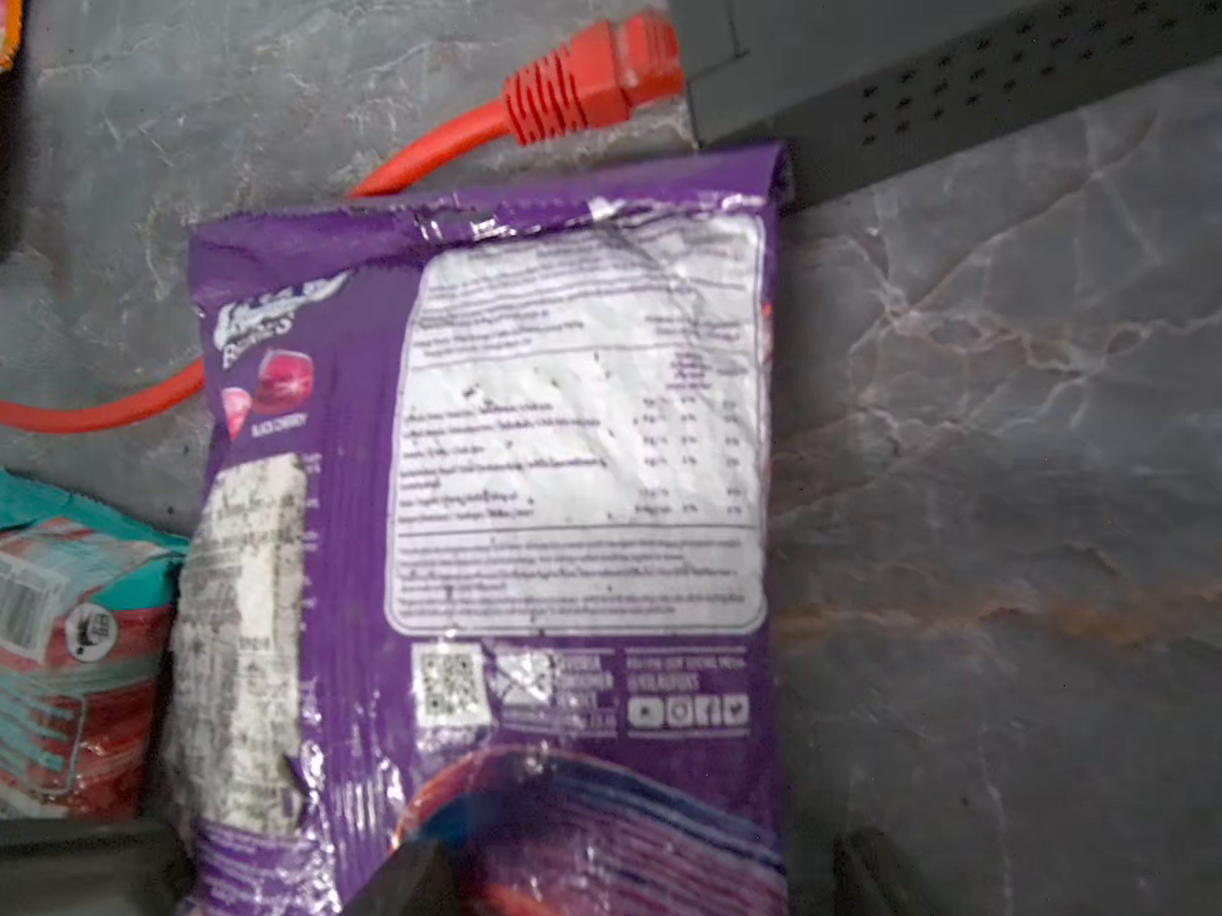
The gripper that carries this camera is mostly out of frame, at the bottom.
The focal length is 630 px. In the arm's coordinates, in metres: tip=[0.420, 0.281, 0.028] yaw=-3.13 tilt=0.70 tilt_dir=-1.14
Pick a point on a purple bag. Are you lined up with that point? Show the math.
Purple bag: pixel (475, 646)
Going straight down, the gripper lands at: (642, 887)
Error right in the picture ≈ -0.022 m
Error up in the picture ≈ 0.033 m
Picture right, in the arm's axes = (cos(yaw), sin(yaw)) = (cos(-3.13), sin(-3.13)) = (-1.000, -0.012)
Picture up, in the arm's axes = (-sin(yaw), cos(yaw)) = (0.012, -1.000)
Move = error right × picture right + error up × picture up = -0.022 × (-1.000, -0.012) + 0.033 × (0.012, -1.000) = (0.022, -0.033) m
Goal = tip + move = (0.420, 0.281) + (0.022, -0.033) = (0.442, 0.248) m
Distance to move = √(0.022² + (-0.033)²) = 0.040 m
Lined up (within 0.02 m)? 0.040 ≥ 0.02, so no
